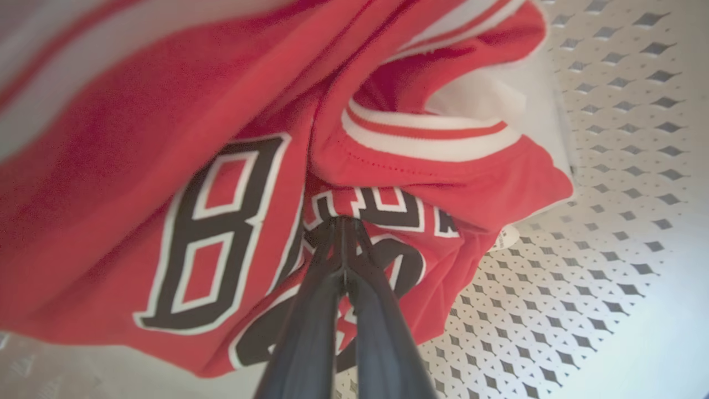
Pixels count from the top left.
What's the distance from my viewpoint to the spot at pixel x=75, y=377? -> It's about 16.5 centimetres away.
Give me the range from the camera to the spot at pixel x=559, y=26. -> 20.3 centimetres.
Next, the distance between the spot at pixel x=75, y=377 and the spot at pixel x=559, y=26. -> Looks like 42.7 centimetres.
